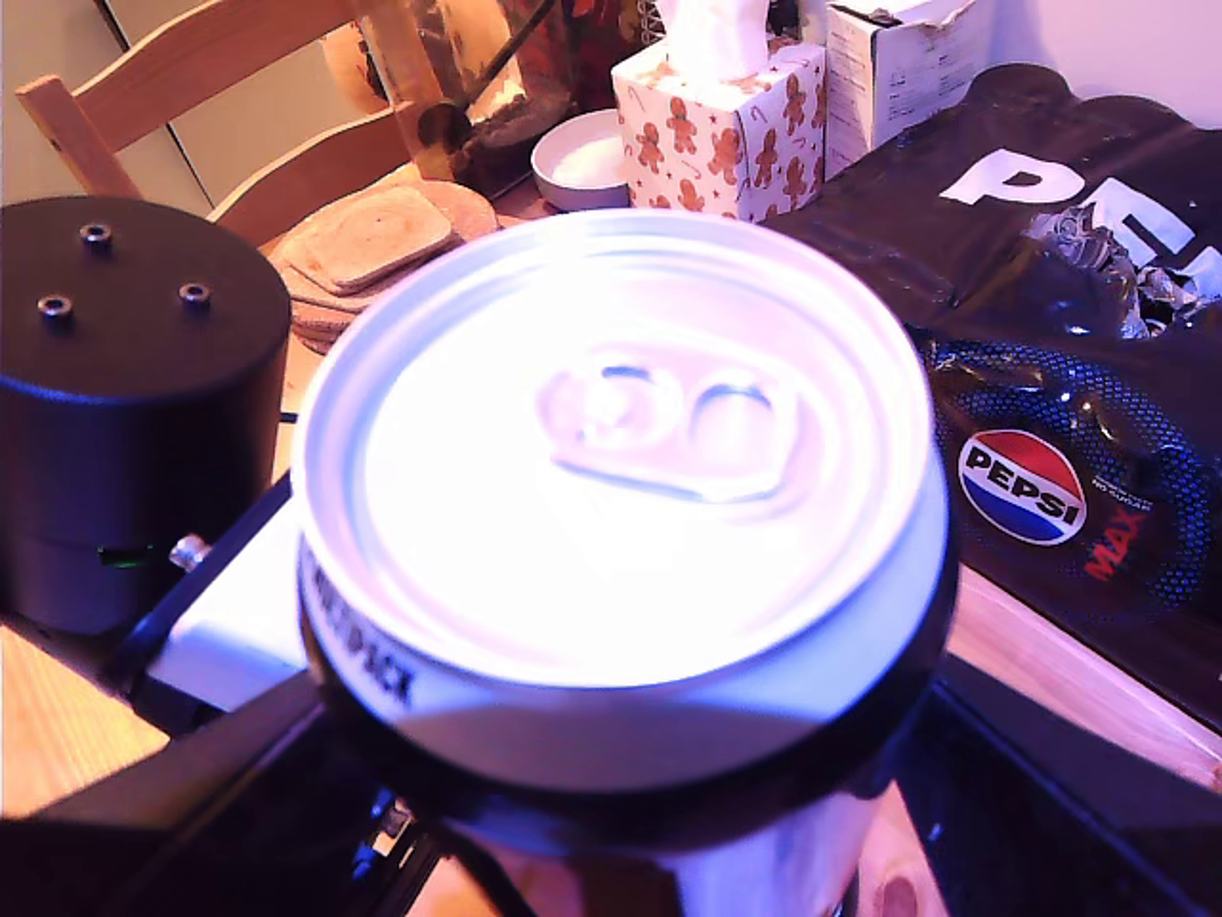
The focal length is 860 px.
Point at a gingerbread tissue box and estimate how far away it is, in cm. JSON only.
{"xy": [728, 148], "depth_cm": 57.0}
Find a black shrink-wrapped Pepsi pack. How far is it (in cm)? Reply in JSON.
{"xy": [1037, 228], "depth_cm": 42.0}
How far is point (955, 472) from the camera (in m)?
0.414
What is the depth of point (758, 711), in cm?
7.3
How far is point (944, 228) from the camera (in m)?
0.442
